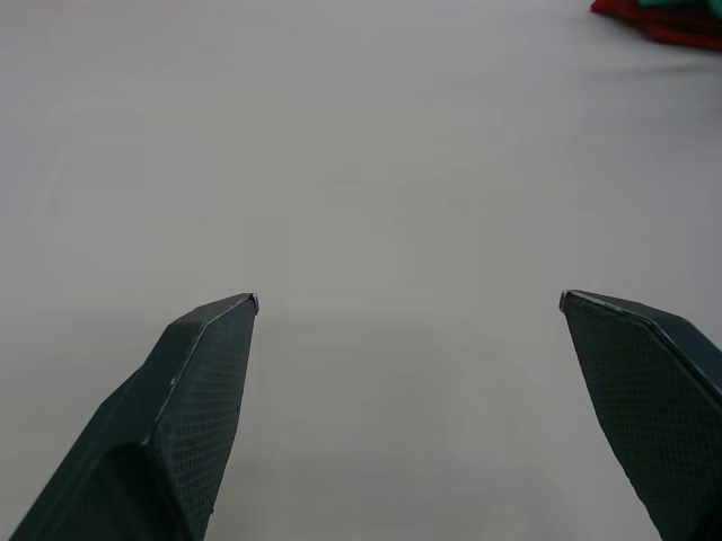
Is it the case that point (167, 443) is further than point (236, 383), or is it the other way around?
point (236, 383)

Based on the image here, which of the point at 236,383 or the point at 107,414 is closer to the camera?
the point at 107,414

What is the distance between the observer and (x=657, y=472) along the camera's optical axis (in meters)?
0.068

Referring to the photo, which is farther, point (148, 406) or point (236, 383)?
point (236, 383)

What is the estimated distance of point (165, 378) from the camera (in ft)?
0.205

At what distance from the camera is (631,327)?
0.247 feet

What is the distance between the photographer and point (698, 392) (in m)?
0.061

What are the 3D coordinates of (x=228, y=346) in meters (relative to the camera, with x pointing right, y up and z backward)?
(-0.024, -0.014, -0.082)

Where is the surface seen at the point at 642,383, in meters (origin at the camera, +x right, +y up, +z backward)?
(0.047, -0.019, -0.072)

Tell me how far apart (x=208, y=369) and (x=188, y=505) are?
0.065 ft

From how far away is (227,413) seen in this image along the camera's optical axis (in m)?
0.079

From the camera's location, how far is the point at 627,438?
75 millimetres

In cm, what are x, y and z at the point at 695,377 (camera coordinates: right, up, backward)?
(4.8, -1.5, -6.2)

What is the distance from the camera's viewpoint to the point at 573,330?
96 millimetres

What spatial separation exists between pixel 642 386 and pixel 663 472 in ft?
0.043

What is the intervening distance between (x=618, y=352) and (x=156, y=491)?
0.078 meters

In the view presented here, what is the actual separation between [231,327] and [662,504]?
77mm

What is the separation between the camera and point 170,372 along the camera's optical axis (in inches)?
2.49

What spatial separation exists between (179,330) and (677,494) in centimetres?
8.0

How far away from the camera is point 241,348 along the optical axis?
0.091 m

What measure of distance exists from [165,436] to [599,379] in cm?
7.7
